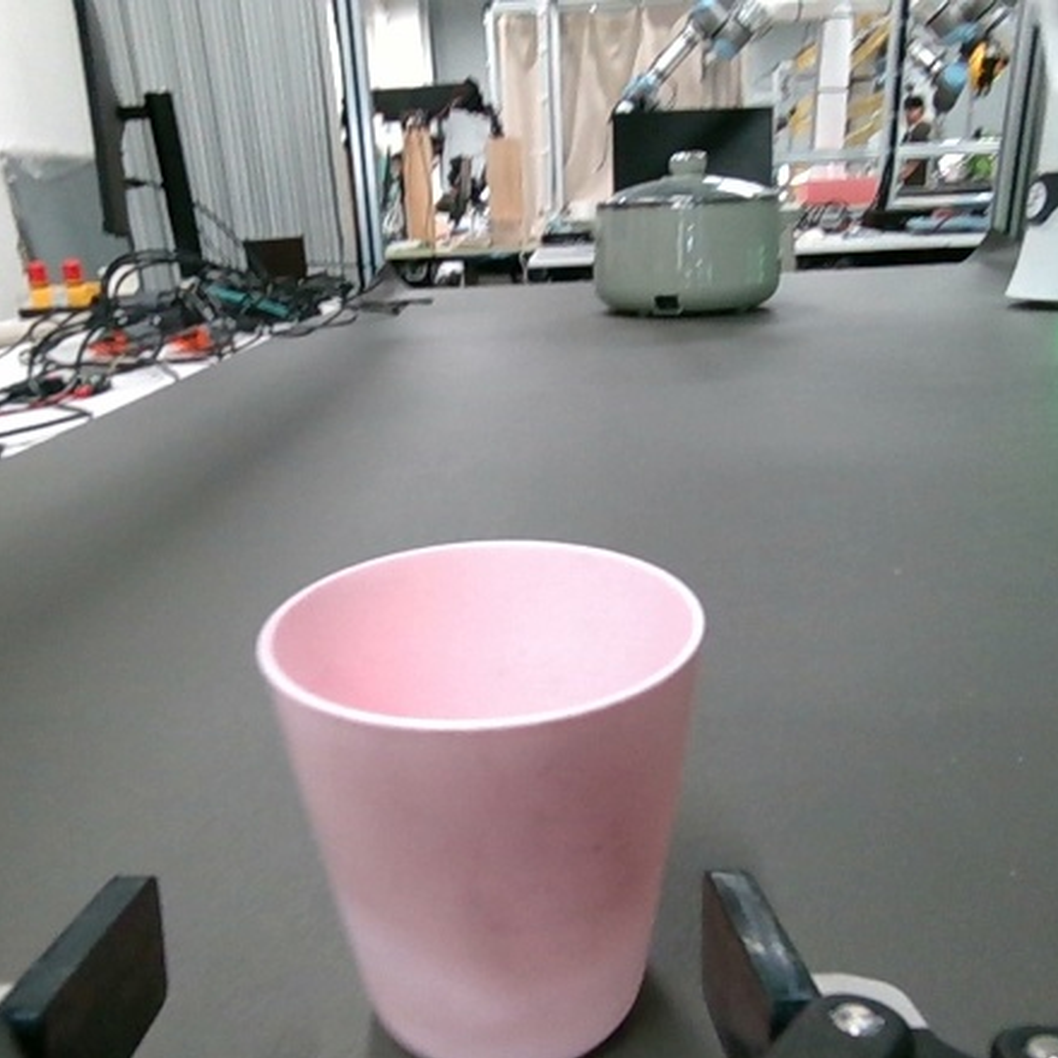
Input: I'm curious how long the pink cup is.
Output: Somewhere around 99 mm.
Input: Does the pink cup measure wider than 80 mm across?
Output: No.
Input: Estimate the white pot's real width, not how big it looks in the image.
Output: 231 mm
Input: Which one's further back, the white pot or the pink cup?
Output: It would be the white pot.
